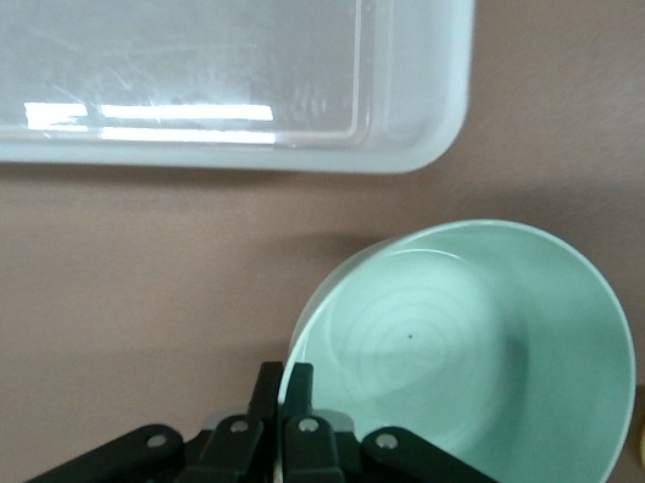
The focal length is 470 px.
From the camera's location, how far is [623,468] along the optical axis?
8.50 inches

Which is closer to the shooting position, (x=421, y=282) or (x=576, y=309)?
(x=576, y=309)

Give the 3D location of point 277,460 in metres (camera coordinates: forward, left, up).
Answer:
(0.132, 0.013, -0.061)

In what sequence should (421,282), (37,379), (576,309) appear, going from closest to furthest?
(576,309) → (421,282) → (37,379)

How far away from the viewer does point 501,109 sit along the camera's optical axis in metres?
0.195

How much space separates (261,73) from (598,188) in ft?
0.489

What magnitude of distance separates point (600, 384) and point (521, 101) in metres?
0.112

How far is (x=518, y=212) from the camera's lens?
7.90 inches

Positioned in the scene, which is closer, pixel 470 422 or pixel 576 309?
pixel 576 309

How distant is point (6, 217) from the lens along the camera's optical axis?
0.200 meters

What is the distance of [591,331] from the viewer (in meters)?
0.155

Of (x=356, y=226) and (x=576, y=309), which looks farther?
(x=356, y=226)

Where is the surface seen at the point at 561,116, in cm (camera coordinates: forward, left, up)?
(19.5, -9.9, 5.2)

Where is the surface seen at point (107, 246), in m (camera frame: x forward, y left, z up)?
(0.202, 0.093, -0.002)

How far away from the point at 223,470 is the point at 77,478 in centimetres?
3.1

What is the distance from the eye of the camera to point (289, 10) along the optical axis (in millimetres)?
190

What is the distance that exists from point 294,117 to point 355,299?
0.259 ft

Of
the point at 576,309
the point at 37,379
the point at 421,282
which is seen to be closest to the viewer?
the point at 576,309

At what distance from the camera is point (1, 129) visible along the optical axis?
19.6 centimetres

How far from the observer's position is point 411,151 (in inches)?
5.39

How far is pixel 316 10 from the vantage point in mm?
190

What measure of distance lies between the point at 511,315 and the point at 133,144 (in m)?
0.169

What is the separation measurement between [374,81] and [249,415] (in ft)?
0.449
